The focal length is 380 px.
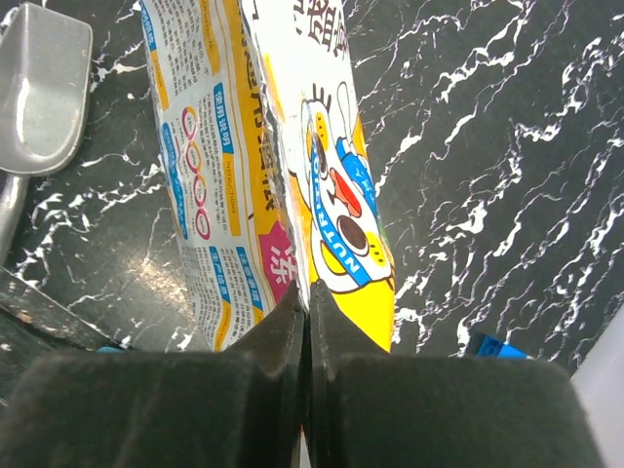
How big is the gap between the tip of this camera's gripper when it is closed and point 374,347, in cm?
6.8

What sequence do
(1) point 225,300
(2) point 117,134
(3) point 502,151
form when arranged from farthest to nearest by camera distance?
(3) point 502,151
(2) point 117,134
(1) point 225,300

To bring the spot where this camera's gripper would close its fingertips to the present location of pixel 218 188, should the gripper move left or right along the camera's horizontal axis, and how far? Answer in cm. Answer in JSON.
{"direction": "left", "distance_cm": 4.8}

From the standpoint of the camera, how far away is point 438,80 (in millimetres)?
431

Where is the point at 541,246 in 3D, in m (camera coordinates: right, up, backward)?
(0.292, -0.011, -0.483)

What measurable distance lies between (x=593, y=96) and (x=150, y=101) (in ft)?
1.74

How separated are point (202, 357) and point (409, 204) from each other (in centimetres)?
42.2

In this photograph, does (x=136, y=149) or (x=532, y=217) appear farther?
(x=532, y=217)

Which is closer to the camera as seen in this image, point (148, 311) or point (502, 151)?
point (148, 311)

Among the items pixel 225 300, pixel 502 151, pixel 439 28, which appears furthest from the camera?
pixel 502 151

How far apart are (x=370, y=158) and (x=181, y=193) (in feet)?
0.79

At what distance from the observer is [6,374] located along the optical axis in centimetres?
35.6

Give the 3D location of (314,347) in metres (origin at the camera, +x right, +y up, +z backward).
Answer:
(0.000, -0.024, -0.083)

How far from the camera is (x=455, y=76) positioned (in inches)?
17.15

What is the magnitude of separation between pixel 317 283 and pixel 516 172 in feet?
1.38

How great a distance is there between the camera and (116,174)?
363mm

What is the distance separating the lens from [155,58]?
22.7 centimetres

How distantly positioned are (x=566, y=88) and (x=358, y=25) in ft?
0.92

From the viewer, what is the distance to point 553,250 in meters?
0.49

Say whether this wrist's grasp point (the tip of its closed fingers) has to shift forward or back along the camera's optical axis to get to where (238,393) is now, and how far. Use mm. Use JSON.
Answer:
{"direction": "back", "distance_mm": 117}

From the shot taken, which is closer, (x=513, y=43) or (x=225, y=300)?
(x=225, y=300)

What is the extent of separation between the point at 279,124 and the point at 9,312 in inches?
14.33

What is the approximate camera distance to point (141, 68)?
0.36 m

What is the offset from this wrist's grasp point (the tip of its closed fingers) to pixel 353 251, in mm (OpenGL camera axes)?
(22, 13, -47)

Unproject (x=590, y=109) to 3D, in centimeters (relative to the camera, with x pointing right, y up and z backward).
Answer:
(35.6, 16.4, -48.4)

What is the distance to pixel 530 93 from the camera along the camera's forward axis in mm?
461

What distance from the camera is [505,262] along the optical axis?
47.2cm
